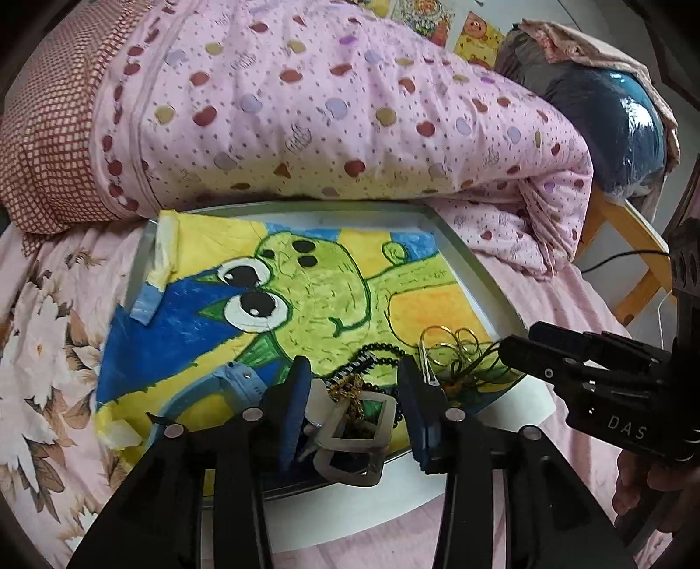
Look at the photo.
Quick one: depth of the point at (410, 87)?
It's 19.0 cm away.
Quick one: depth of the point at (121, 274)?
It's 19.4 cm away.
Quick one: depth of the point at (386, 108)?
It's 19.1 cm away.
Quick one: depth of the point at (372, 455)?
It's 11.9 cm away.
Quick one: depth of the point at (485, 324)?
It's 27.9 cm away.
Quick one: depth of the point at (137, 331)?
It's 15.1 cm away.
